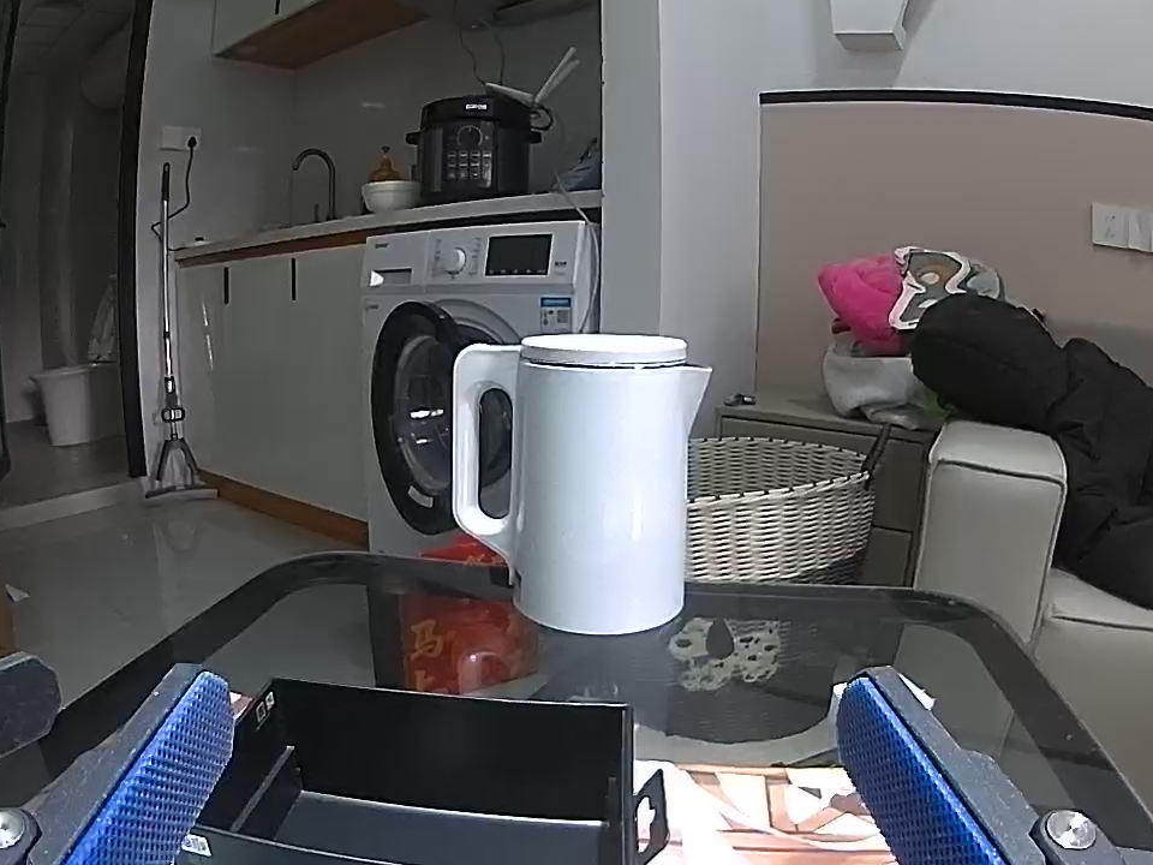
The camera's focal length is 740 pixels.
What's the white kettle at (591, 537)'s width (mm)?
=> 195 mm
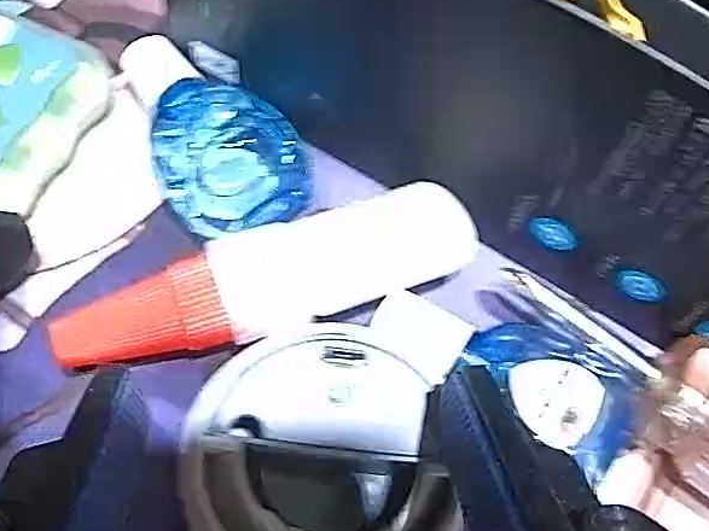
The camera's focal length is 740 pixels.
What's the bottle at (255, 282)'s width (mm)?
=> 21 mm
